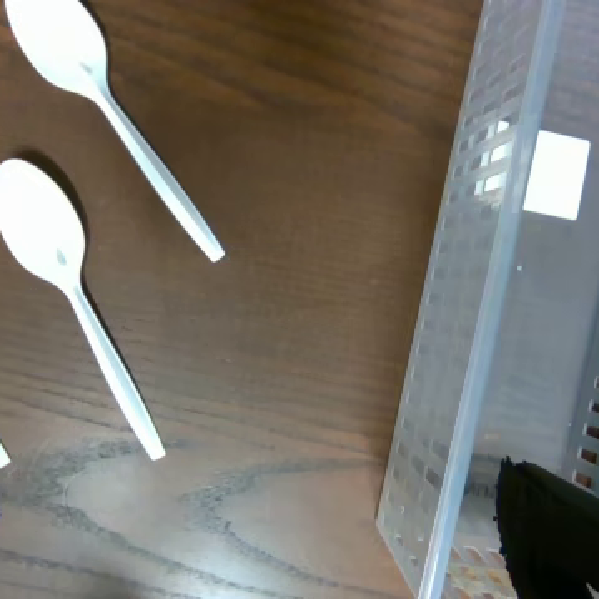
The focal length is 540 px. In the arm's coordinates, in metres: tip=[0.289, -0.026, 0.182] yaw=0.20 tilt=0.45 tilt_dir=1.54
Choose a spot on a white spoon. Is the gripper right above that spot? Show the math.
White spoon: at (55, 27)
Spot straight below the gripper: (196, 354)
Error right in the image ≈ -0.071 m
Error up in the image ≈ 0.161 m
Image right, in the arm's axes = (cos(yaw), sin(yaw)) = (cos(0.20), sin(0.20)) = (0.980, 0.199)
Image up, in the arm's axes = (-sin(yaw), cos(yaw)) = (-0.199, 0.980)
Move = error right × image right + error up × image up = -0.071 × (0.980, 0.199) + 0.161 × (-0.199, 0.980) = (-0.102, 0.144) m
Goal = tip + move = (0.289, -0.026) + (-0.102, 0.144) = (0.187, 0.118) m
Length of the move = √((-0.102)² + 0.144²) = 0.176 m
Lined up (within 0.02 m)? 0.176 ≥ 0.02, so no
